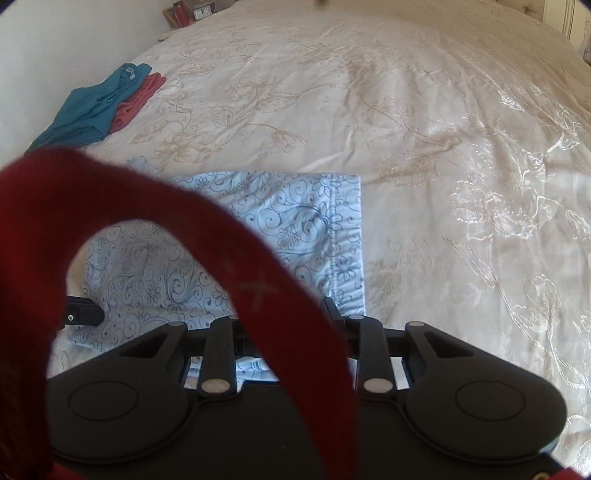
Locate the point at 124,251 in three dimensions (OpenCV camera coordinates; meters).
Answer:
(-0.151, 0.007, 0.206)

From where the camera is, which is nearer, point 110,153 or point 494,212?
point 494,212

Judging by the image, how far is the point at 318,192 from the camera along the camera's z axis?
183mm

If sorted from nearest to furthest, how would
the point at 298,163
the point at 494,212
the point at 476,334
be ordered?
the point at 476,334 < the point at 494,212 < the point at 298,163

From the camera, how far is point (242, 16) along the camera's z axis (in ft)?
2.330

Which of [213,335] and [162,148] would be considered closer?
[213,335]

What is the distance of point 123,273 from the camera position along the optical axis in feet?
0.642

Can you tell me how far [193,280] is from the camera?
7.19 inches

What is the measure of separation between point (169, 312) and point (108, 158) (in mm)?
288

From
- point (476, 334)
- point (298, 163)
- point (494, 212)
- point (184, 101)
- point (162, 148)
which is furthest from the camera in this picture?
point (184, 101)

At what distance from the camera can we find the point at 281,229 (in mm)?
186

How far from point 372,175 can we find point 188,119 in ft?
0.847

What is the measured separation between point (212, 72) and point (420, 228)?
0.458 m

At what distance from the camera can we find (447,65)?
14.41 inches

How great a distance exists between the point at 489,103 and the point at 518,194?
0.618 feet

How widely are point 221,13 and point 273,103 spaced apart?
3.198ft

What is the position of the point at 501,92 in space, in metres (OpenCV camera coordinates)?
(0.330, -0.247, 0.307)

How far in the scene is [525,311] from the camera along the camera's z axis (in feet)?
0.481

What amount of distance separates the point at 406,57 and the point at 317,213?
0.415 m

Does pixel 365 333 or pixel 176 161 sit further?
pixel 176 161

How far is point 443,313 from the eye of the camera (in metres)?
0.160

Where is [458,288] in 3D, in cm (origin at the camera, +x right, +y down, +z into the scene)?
(11.1, 3.1, 16.6)

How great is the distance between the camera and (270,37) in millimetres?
507
